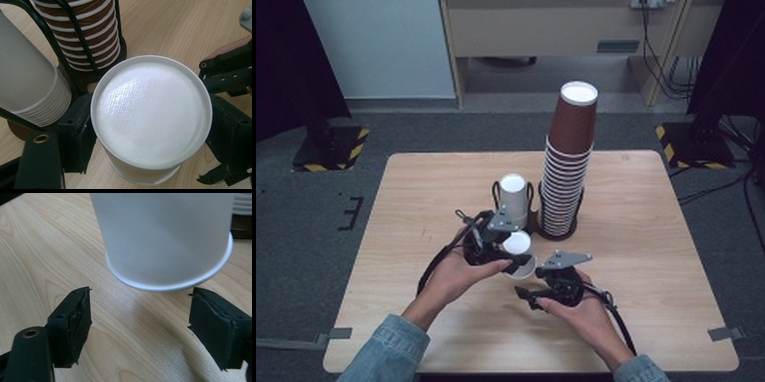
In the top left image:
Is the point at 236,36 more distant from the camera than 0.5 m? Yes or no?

No

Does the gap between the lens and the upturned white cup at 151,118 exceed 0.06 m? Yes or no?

Yes

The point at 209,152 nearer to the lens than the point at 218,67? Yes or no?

No

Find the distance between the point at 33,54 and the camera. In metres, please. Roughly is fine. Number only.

0.16

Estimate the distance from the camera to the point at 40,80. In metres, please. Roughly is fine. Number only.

0.17

